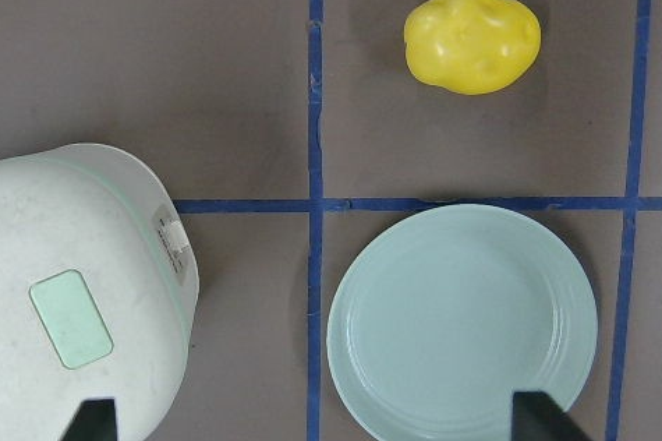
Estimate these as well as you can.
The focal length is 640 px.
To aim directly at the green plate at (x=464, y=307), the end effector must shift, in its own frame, down.
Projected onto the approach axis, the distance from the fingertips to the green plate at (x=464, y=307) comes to 0.331 m.
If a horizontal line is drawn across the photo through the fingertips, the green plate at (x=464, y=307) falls above it.
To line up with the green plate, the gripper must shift right.
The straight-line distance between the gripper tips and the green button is 0.179 m.
